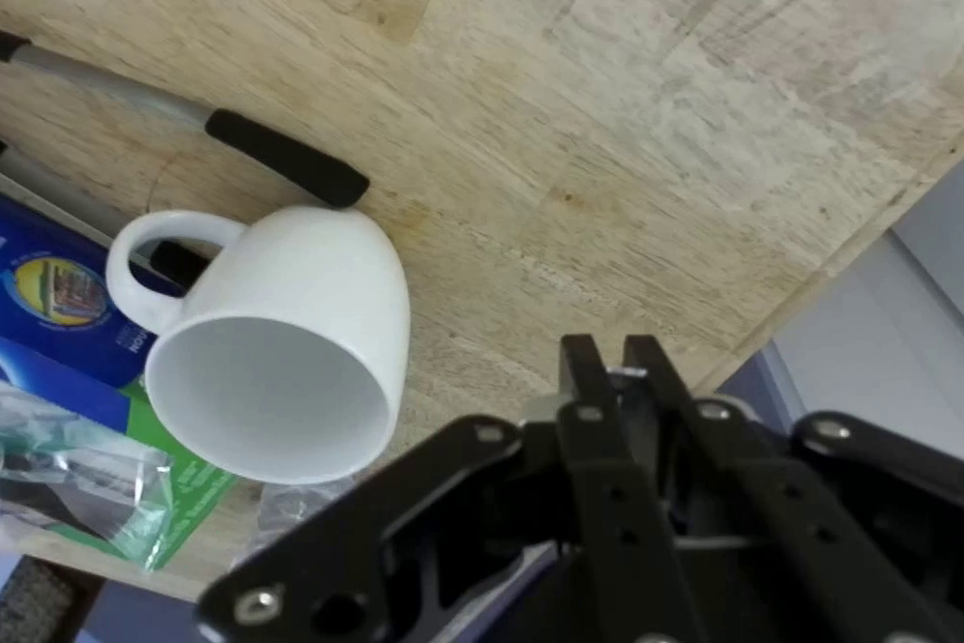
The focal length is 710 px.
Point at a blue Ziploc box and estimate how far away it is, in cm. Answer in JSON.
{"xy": [4, 257], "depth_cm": 32.0}
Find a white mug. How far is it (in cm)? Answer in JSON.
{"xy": [313, 291], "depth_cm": 25.8}
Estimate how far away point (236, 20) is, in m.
0.289
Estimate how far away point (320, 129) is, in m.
0.318
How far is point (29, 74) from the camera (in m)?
0.306
